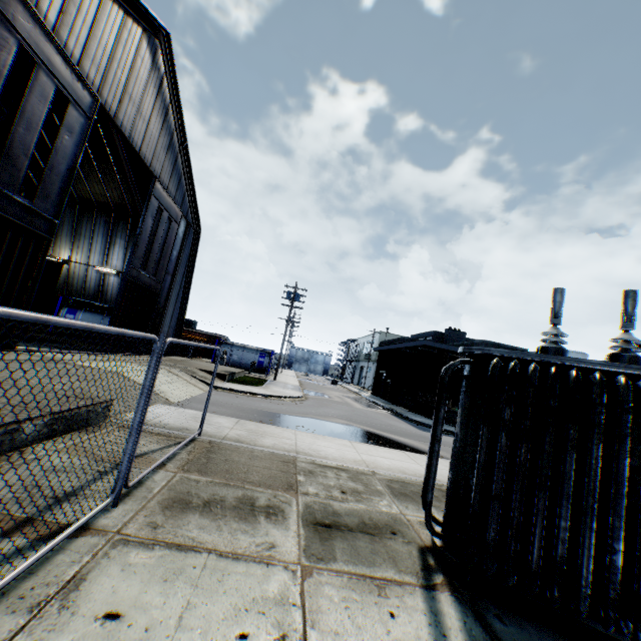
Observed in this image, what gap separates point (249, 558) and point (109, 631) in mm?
1453

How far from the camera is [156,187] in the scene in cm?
1906

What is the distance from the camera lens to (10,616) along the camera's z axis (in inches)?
92.0

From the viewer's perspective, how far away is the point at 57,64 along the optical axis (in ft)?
36.1

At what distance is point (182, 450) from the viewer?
6535mm

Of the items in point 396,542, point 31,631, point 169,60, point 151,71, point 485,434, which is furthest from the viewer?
point 169,60

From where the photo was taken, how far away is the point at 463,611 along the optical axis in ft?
11.2

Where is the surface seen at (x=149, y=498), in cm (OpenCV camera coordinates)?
(-234, 244, 439)

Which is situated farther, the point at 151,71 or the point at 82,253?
the point at 82,253

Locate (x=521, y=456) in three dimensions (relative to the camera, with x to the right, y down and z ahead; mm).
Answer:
(2277, 1539, 3635)

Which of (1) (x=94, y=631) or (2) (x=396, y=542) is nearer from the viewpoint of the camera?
(1) (x=94, y=631)

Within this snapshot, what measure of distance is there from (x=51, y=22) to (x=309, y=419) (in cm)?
1715

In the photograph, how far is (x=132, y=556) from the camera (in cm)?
321

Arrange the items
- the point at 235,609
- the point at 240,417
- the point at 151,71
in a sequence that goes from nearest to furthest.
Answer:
the point at 235,609, the point at 240,417, the point at 151,71

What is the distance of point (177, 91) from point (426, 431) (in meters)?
24.7

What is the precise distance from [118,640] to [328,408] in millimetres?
18042

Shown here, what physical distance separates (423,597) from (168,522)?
3.06 meters

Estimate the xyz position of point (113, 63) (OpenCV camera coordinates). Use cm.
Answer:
(-888, -1103, 1377)

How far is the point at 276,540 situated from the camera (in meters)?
4.02

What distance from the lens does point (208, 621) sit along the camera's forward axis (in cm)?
264

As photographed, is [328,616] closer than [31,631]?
No

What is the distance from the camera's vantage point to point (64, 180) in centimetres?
1235

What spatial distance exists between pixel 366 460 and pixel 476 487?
529 cm
